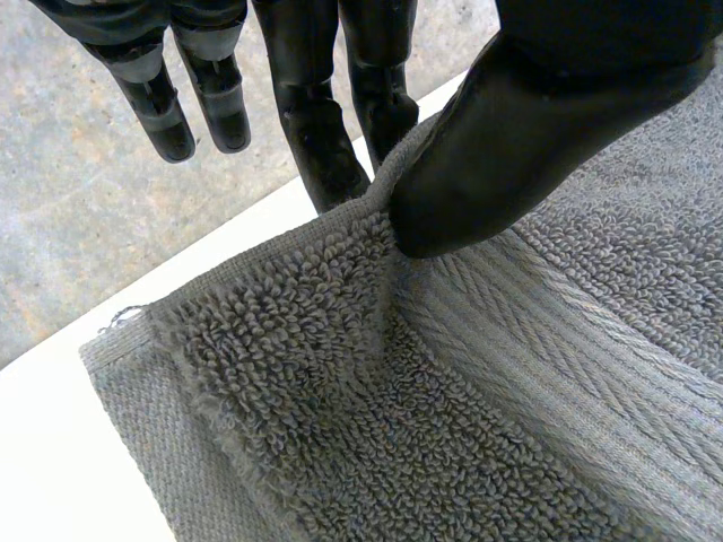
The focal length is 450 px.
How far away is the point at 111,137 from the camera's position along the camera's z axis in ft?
1.603

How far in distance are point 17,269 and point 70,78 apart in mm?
214

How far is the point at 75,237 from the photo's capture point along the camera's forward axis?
49.9cm

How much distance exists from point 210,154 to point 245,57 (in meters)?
0.123

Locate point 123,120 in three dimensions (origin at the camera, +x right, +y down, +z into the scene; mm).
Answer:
(-266, -172, 490)

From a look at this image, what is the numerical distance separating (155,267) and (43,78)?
0.224m

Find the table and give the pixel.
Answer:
[55, 451]

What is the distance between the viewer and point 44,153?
1.531 feet

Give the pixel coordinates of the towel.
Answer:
(453, 396)

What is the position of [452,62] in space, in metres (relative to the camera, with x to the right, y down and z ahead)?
(0.132, -0.312, 0.647)

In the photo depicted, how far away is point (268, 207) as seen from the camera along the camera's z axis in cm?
52.7

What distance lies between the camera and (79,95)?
0.467 m

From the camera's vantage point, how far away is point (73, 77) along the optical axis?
461mm

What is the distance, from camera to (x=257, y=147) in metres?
0.559

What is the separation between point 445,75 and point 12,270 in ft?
1.982

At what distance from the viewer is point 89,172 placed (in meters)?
0.489
